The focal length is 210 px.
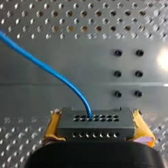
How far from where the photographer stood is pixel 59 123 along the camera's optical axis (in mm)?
115

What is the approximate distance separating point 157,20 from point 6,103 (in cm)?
24.8

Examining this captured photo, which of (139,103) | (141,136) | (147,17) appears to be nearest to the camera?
(141,136)

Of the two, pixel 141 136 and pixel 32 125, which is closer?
pixel 141 136

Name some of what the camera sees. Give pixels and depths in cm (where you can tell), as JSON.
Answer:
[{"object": "blue cable", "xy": [30, 57]}, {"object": "connector", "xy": [97, 120], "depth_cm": 11.7}]

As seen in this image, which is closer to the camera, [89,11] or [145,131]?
[145,131]

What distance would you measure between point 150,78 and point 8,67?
20.6 cm

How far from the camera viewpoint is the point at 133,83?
306 millimetres

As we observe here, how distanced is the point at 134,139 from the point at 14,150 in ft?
0.878

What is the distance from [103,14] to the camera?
29.1 centimetres

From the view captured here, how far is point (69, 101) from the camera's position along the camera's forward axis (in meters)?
0.313

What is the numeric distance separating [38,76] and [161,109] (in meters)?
0.189

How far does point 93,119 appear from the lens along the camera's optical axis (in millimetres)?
116

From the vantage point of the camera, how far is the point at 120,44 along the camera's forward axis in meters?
0.297

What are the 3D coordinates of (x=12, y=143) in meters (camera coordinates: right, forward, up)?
(-0.109, 0.327, -0.091)

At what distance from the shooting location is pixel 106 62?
11.88 inches

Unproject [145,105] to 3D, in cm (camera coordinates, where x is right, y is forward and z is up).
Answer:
(9.2, 31.1, -3.3)

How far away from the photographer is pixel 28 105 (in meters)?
0.316
